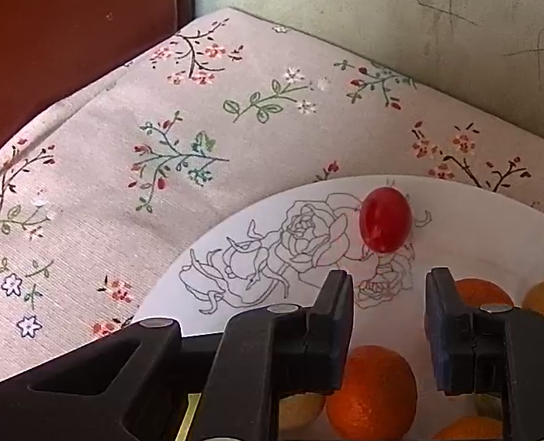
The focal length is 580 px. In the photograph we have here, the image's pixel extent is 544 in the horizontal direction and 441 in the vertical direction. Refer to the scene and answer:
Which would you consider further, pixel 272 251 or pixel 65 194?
pixel 65 194

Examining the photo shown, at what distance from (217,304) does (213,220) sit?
4.5 cm

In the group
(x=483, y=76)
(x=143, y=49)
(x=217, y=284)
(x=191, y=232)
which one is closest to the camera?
(x=217, y=284)

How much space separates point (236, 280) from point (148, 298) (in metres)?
0.032

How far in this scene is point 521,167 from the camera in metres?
0.245

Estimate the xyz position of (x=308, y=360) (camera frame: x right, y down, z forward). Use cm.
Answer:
(0.6, 2.6, 10.6)

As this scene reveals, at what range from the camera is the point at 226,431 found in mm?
72

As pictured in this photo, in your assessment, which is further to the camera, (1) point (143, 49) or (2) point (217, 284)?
(1) point (143, 49)

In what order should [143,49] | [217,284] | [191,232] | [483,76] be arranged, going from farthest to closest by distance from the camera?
1. [143,49]
2. [483,76]
3. [191,232]
4. [217,284]

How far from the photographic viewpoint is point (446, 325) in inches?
4.20

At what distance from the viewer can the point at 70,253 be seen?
0.732 ft

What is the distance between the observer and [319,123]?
26.7 cm

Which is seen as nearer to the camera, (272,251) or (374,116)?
(272,251)

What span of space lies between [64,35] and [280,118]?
0.114 meters

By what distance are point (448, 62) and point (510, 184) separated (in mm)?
72

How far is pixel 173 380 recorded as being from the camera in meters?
0.096

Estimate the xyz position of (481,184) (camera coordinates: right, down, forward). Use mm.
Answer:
(92, -15, 243)

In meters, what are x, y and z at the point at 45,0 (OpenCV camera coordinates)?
(-0.107, -0.094, 0.236)

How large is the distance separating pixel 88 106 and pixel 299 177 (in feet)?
0.369

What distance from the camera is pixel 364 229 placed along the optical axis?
0.219m

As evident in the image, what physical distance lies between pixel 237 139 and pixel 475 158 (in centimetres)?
10.9

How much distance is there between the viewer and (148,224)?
9.21 inches

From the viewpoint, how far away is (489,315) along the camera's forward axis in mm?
102
